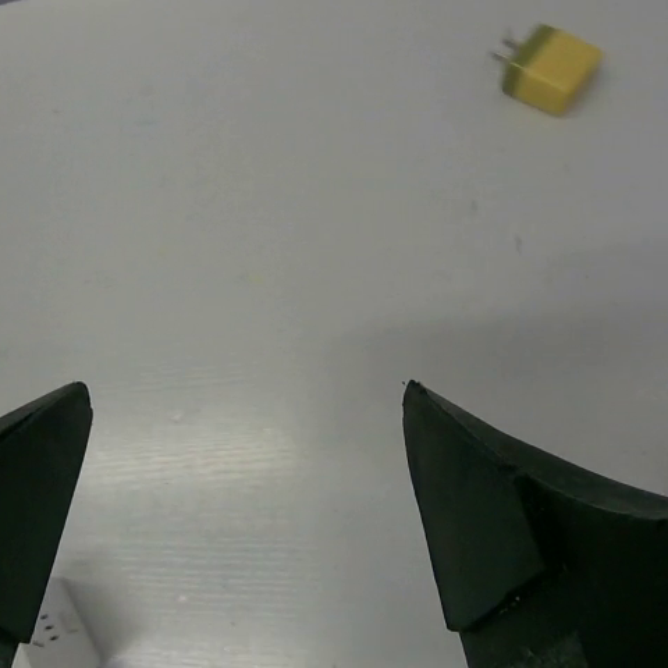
* **object width the yellow charger @ (550, 68) (mm):** 52
* **camera-to-yellow charger @ (550, 68) distance (mm):** 347
